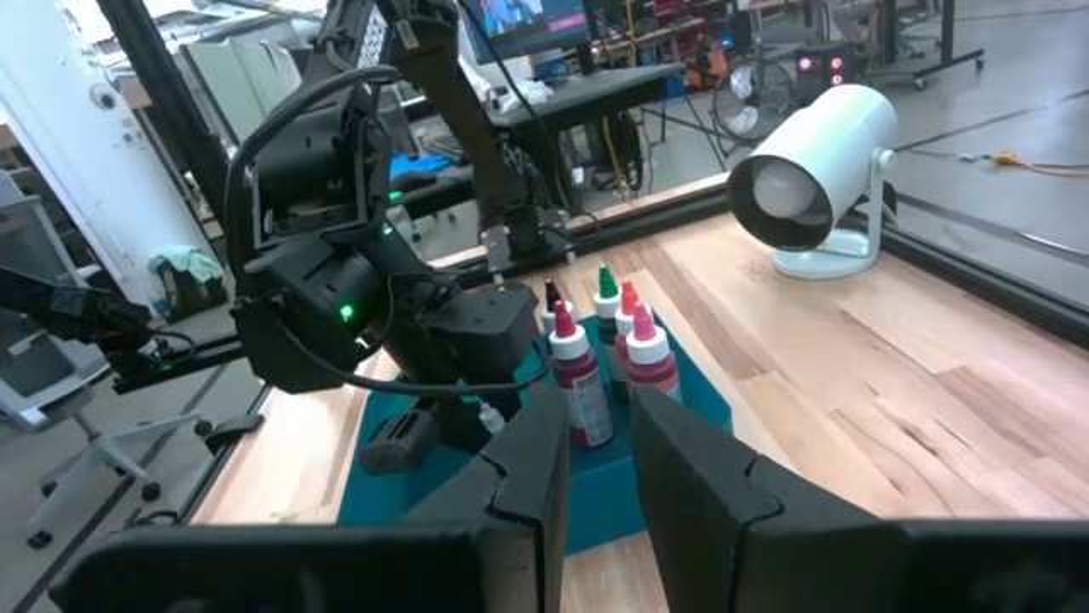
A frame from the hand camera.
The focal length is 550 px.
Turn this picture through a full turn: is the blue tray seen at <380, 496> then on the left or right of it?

Left.

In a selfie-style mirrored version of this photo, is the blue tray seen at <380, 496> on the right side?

Yes.

